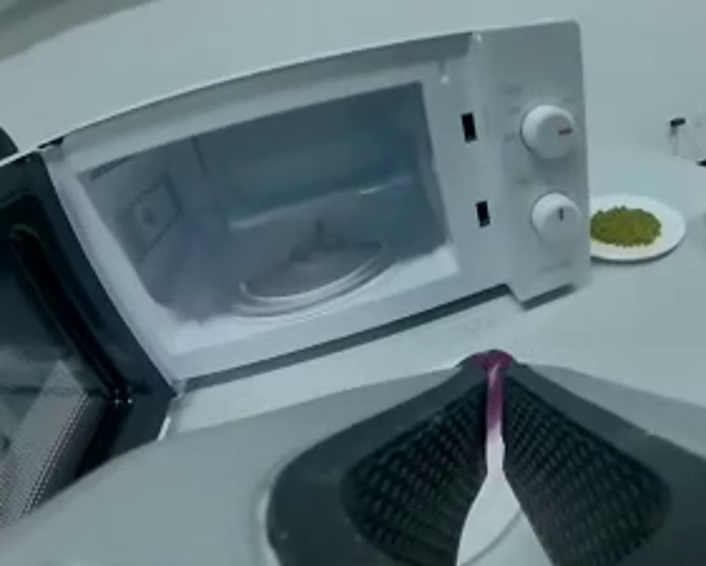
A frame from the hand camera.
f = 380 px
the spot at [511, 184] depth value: 26.8 centimetres
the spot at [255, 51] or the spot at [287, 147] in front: the spot at [287, 147]
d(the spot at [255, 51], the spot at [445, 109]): 116.8 centimetres
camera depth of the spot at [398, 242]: 43.2 centimetres
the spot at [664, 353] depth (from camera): 24.2 centimetres
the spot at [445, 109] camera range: 26.6 centimetres
